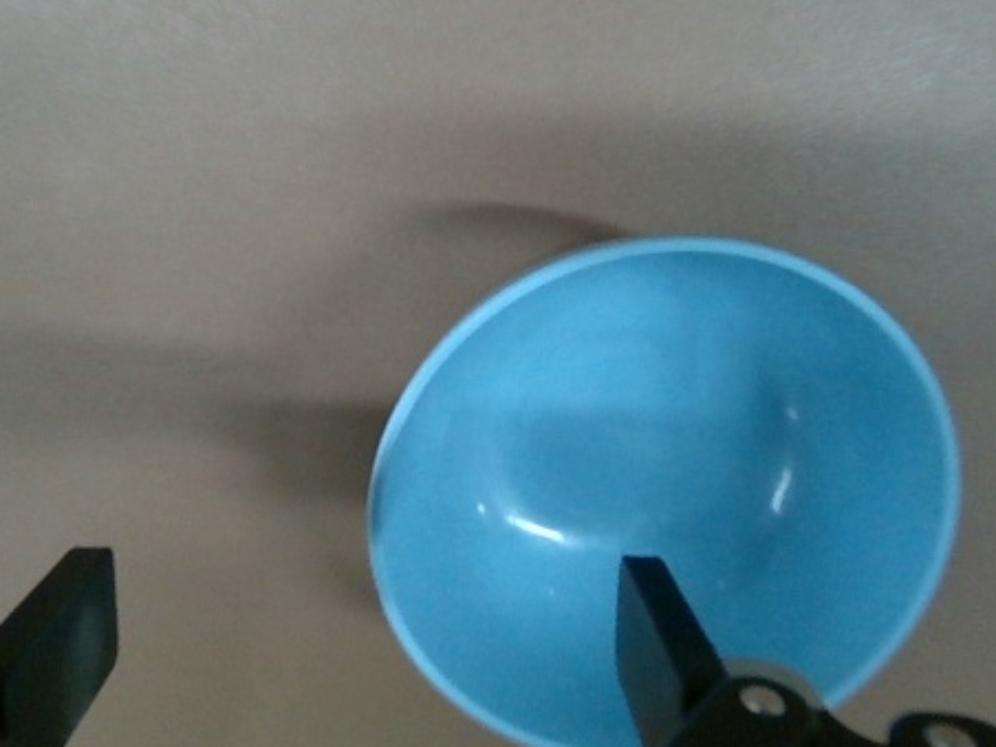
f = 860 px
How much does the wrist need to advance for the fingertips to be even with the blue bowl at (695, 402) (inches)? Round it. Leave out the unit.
3
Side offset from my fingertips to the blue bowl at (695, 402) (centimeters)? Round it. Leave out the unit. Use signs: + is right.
9
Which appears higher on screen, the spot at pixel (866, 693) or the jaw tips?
the jaw tips
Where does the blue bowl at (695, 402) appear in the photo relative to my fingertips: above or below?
above
